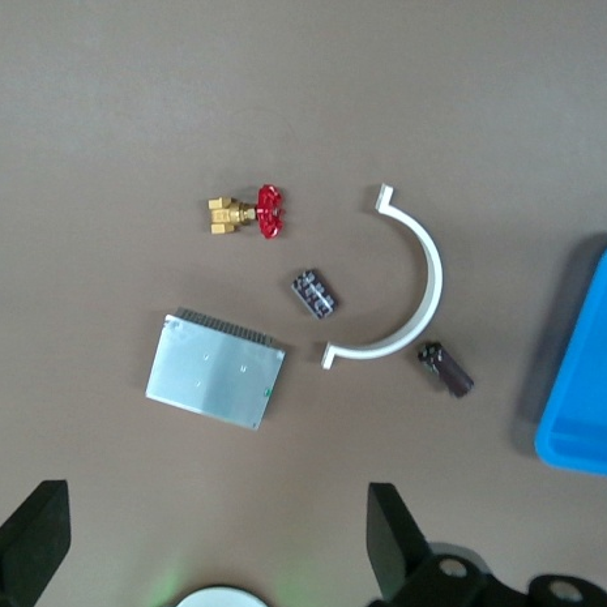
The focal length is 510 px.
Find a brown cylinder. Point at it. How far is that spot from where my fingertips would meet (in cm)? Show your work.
Where the fingertips would meet: pixel (217, 510), depth ≈ 16.4 cm
Brown cylinder: pixel (445, 368), depth ≈ 54.1 cm
Ahead = object depth - fingertip depth = 54.1 - 16.4 = 37.7 cm
Right of the fingertips ≈ 22.0 cm
Down from the fingertips ≈ -0.9 cm
Total distance = √(ahead² + right² + down²) = √(37.7² + 22.0² + (-0.9)²) = 43.7 cm
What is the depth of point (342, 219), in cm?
52.4
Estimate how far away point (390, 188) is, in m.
0.490
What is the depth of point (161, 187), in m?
0.526
